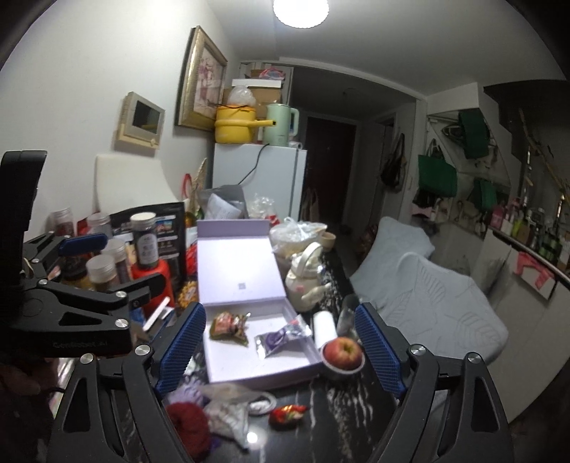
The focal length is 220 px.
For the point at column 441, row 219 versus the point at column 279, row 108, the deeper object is the point at column 441, row 219.
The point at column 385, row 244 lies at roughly 39.6 inches from the camera.
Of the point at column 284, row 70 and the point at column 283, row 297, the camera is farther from the point at column 284, row 70.
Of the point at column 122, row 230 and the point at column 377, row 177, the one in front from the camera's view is the point at column 122, row 230.
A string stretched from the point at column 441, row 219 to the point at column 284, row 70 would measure 80.1 inches.
